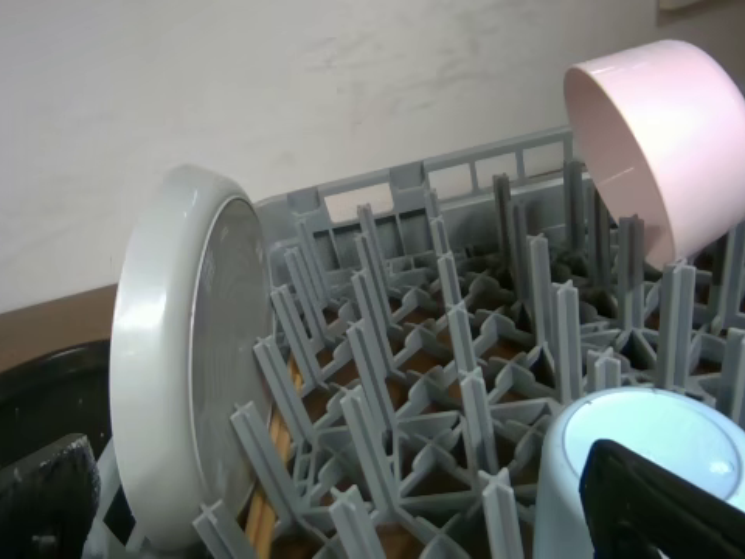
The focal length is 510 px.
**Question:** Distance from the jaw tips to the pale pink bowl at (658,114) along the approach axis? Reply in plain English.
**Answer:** The pale pink bowl is 160 millimeters ahead.

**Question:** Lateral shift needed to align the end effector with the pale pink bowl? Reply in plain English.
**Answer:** Roughly 143 millimeters to the right.

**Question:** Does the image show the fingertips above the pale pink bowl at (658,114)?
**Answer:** No.

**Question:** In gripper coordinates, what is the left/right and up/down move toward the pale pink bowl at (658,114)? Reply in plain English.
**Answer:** The gripper should go 143 millimeters to the right and 45 millimeters up.

